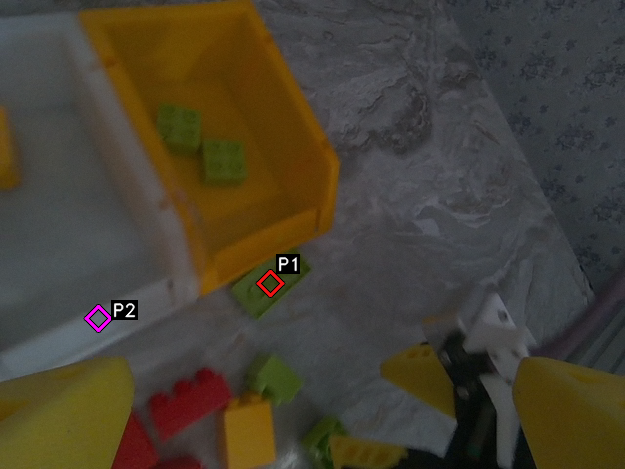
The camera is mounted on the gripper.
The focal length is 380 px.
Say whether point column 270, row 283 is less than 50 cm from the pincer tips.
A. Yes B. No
A. Yes
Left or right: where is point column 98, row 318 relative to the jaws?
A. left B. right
A. left
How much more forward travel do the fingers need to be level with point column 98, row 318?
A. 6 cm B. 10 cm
B. 10 cm
